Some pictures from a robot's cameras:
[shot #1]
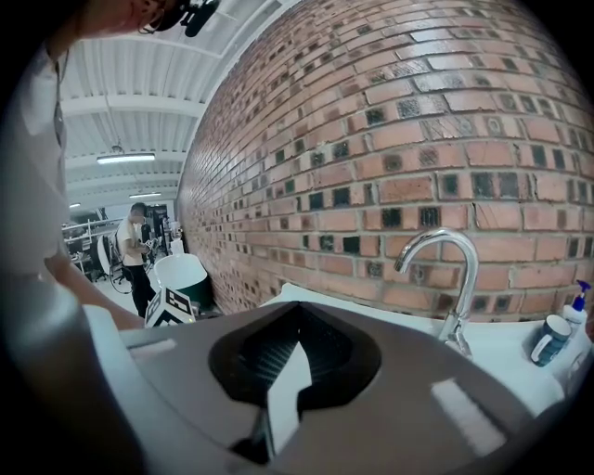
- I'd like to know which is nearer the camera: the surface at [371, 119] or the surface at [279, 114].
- The surface at [371, 119].
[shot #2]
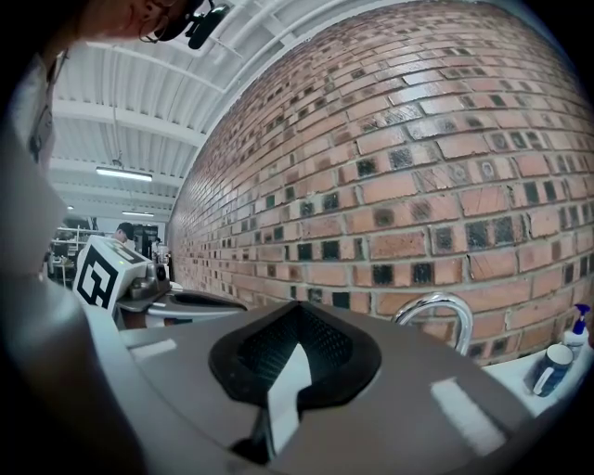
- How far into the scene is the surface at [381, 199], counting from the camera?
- 26.9 cm.
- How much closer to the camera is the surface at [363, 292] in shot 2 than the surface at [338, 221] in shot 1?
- 7.7 cm.
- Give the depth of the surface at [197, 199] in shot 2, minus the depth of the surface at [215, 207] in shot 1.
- 22.2 cm.
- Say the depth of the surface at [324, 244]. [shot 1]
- 40.0 cm.
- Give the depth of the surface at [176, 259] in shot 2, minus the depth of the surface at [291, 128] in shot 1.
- 179.9 cm.
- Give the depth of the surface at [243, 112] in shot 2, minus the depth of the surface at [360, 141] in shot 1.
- 46.8 cm.
